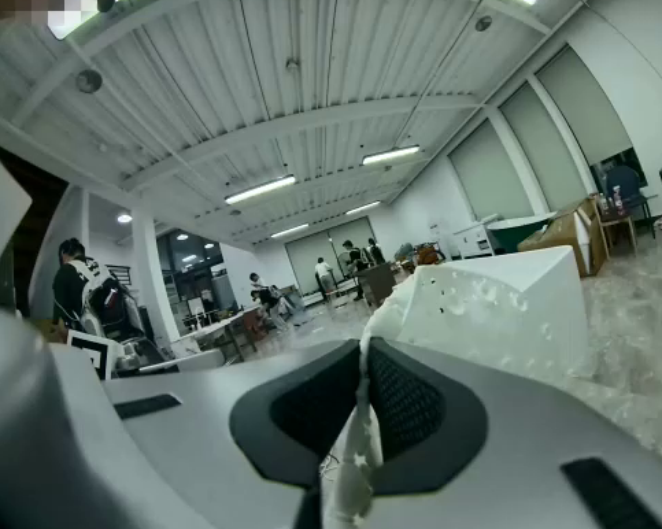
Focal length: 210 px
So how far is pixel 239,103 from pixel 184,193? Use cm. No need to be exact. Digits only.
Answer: 203
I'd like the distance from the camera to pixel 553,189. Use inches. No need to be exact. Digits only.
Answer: 80
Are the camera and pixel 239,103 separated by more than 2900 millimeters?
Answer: No.
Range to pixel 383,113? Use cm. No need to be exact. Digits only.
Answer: 236
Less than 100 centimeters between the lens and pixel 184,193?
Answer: No.
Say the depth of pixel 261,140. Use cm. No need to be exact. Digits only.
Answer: 232
